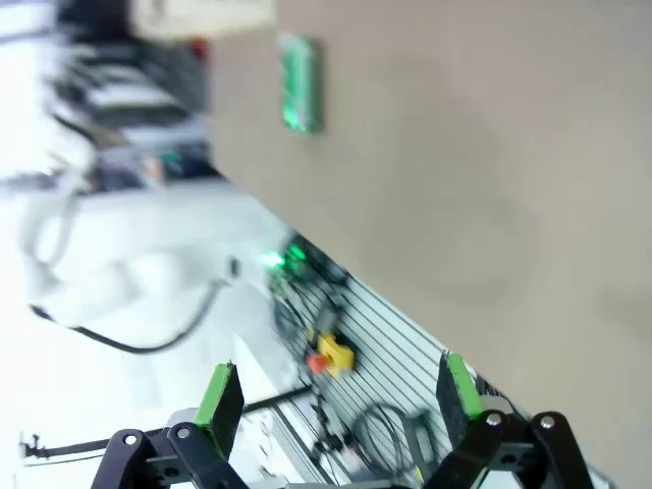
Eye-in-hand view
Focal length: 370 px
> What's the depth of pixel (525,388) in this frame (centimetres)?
31.9 cm.
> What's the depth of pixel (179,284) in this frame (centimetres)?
84.1 cm.
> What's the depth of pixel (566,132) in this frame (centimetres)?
24.8 cm.
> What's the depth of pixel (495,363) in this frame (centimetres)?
35.0 cm.
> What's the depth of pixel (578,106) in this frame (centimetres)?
23.3 cm.
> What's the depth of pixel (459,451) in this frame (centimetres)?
8.7 cm.
